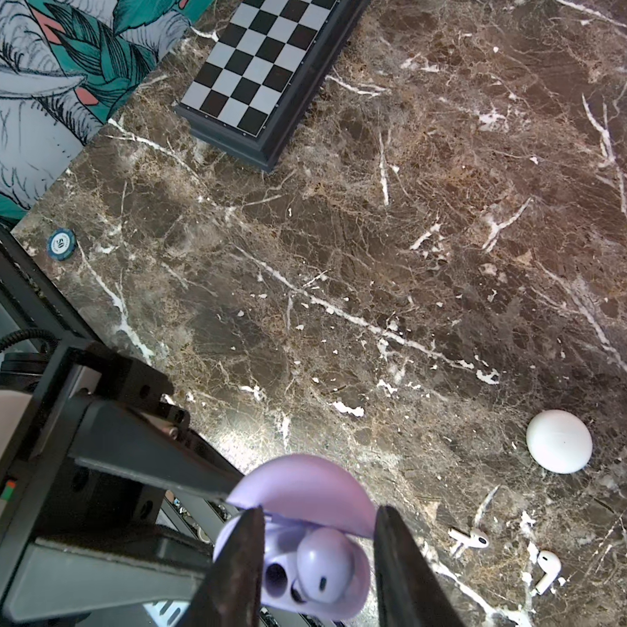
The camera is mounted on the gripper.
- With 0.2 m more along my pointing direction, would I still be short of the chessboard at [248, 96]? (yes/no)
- Yes.
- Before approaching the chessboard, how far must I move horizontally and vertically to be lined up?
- 0.080 m left / 0.124 m up.
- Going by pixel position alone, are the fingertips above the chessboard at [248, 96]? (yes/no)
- No.
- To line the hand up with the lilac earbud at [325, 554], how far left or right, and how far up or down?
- 0.002 m right / 0.005 m down.
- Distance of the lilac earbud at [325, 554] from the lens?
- 0.093 m.
